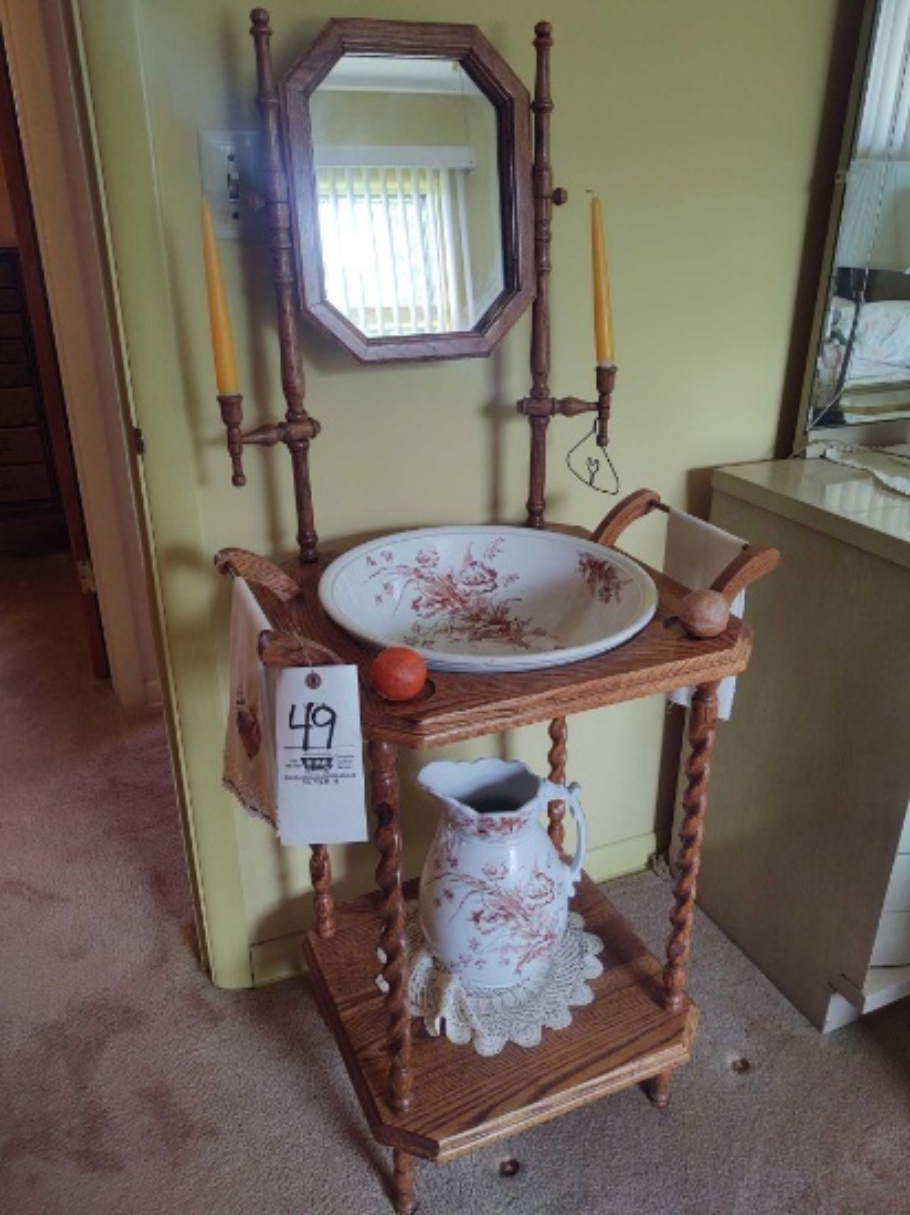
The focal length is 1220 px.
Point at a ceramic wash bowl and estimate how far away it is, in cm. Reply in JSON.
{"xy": [487, 597], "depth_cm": 158.3}
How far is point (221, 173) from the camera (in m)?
1.456
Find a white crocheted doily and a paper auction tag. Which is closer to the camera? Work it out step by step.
White crocheted doily: at (506, 1001), depth ≈ 159.0 cm
Paper auction tag: at (319, 756), depth ≈ 123.5 cm
Depths: 123.5 < 159.0
Closer: paper auction tag
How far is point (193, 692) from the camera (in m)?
1.671
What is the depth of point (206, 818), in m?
1.739
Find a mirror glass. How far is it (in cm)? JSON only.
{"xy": [409, 186], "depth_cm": 151.5}
